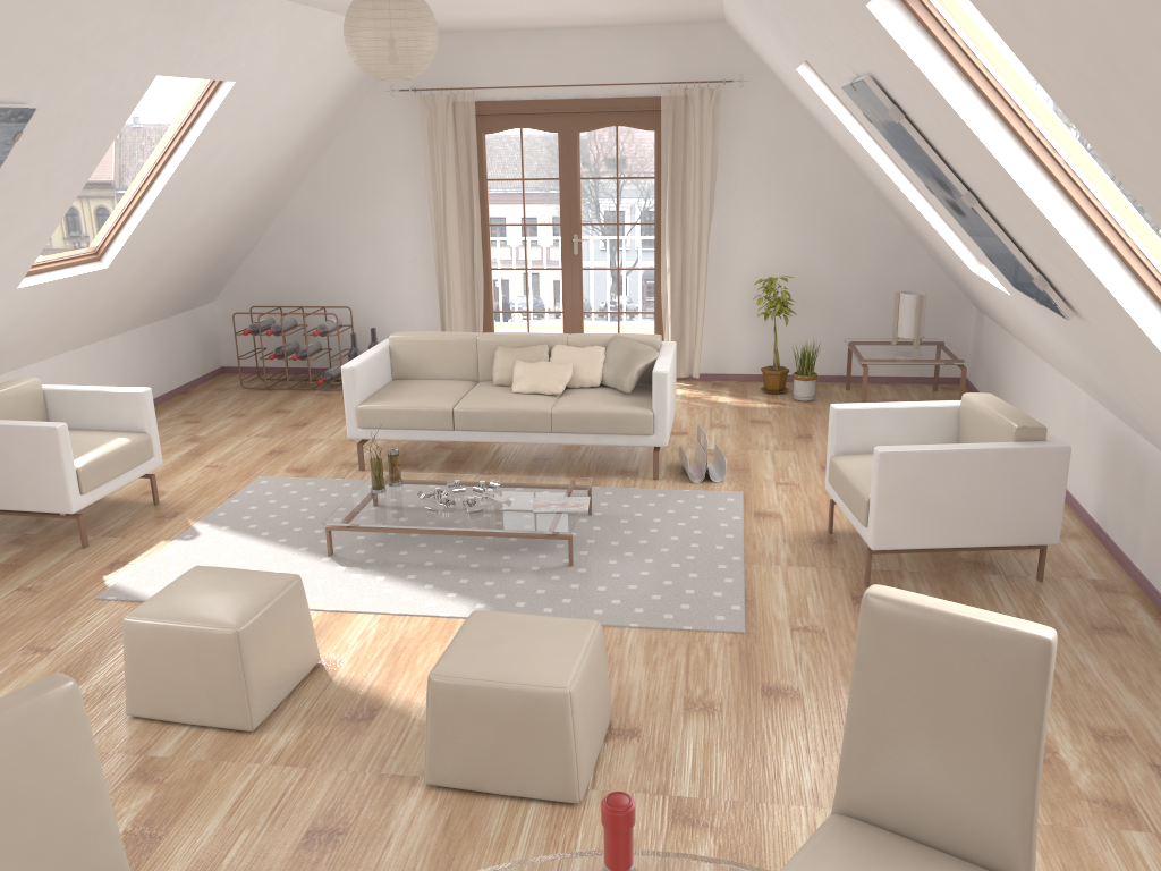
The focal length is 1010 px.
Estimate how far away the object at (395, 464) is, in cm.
512.5
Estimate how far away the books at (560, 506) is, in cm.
482.8
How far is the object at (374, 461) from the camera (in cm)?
500.2
